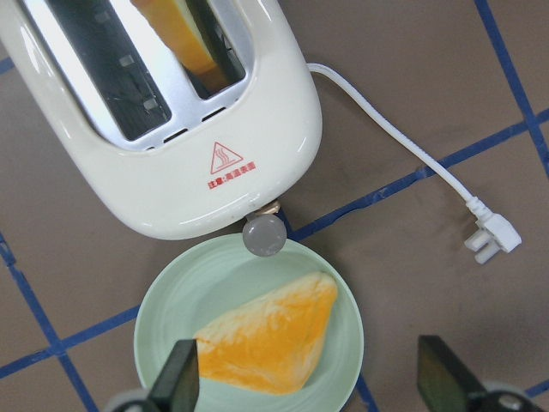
[request] Assuming the grey knob and the plug were identical in real size, which would cover more pixels, the grey knob or the plug?
[reply] the grey knob
[request] Rotate this picture by 180°. Which side is the plug on relative to the grey knob, right or left?
[reply] left
[request] If the plug gets towed away from the middle of the image, which side goes first, left or right?
[reply] right
[request] Is the green plate located at 164,300 more or less of a hazard to an arm working on the right side of the view than to one on the left?
[reply] less
